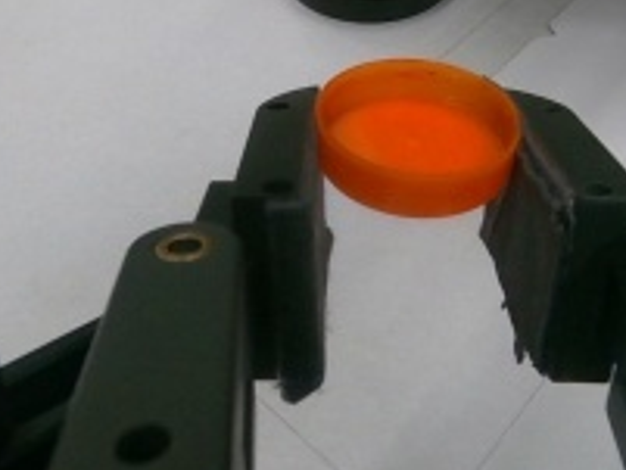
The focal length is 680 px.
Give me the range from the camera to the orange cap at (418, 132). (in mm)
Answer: Close to 111 mm.
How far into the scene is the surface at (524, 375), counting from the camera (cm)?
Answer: Estimated at 16.9 cm.
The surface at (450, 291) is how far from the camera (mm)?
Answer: The camera is 183 mm from the surface at (450, 291).
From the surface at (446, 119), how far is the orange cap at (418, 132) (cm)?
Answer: roughly 0.7 cm
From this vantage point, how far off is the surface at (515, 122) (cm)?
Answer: 10.4 cm.
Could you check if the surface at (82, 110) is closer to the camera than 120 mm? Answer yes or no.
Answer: no
